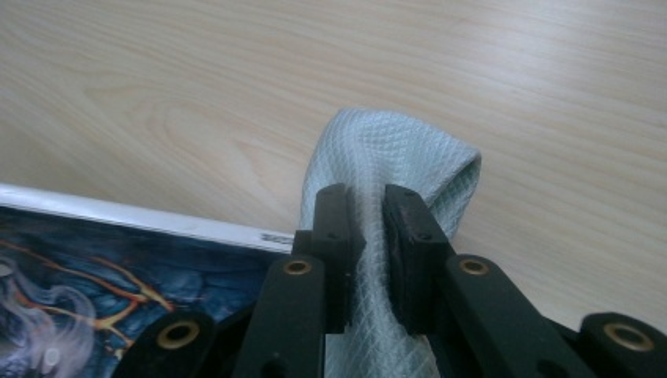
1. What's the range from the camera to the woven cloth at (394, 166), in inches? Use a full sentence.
The camera sees the woven cloth at (394, 166) at a depth of 4.3 in.
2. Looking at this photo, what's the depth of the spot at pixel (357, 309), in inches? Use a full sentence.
The spot at pixel (357, 309) has a depth from the camera of 3.3 in.
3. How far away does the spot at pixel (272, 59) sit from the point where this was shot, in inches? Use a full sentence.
Judging by eye, the spot at pixel (272, 59) is 10.0 in from the camera.
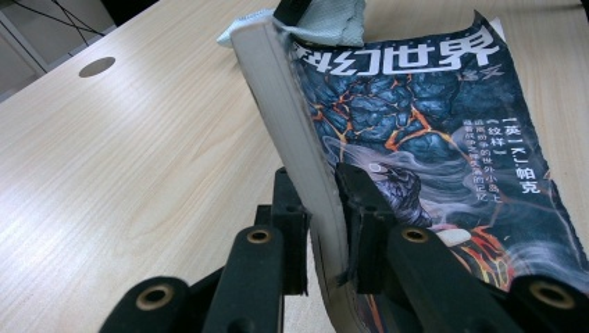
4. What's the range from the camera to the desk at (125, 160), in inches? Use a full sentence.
The camera sees the desk at (125, 160) at a depth of 9.8 in.
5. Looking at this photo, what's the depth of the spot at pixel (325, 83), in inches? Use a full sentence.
The spot at pixel (325, 83) has a depth from the camera of 9.8 in.
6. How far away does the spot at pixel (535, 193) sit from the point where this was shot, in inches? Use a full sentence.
Judging by eye, the spot at pixel (535, 193) is 6.2 in from the camera.
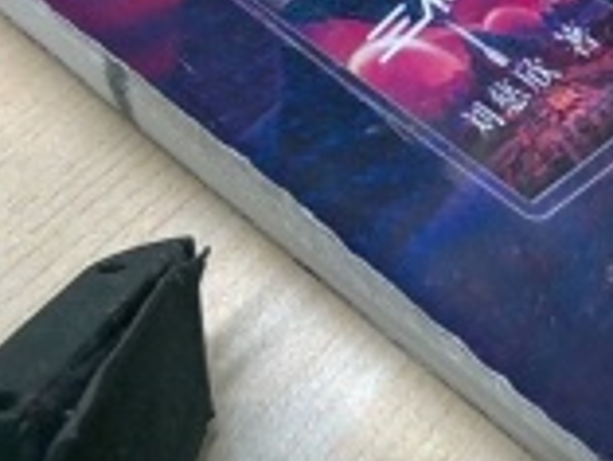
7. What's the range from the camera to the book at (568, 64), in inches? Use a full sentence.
The camera sees the book at (568, 64) at a depth of 4.6 in.
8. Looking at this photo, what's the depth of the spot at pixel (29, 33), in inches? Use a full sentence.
The spot at pixel (29, 33) has a depth from the camera of 5.1 in.
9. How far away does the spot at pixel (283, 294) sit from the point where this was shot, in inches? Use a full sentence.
Judging by eye, the spot at pixel (283, 294) is 4.4 in from the camera.
